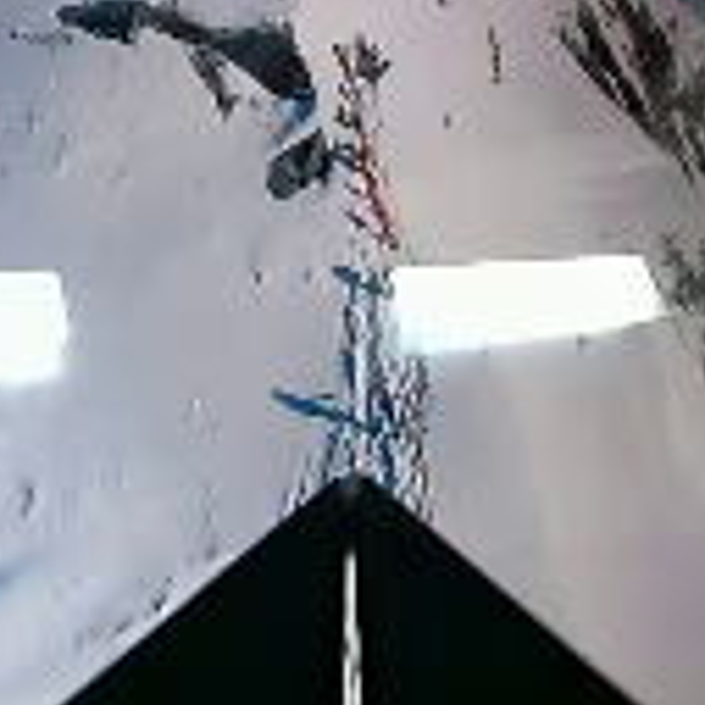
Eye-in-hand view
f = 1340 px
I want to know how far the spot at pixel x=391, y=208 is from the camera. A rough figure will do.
approximately 73cm

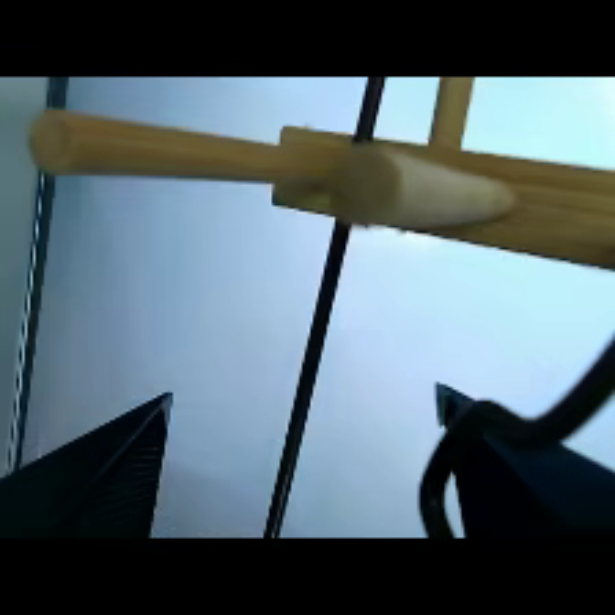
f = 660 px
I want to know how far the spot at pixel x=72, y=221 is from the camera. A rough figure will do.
approximately 28cm

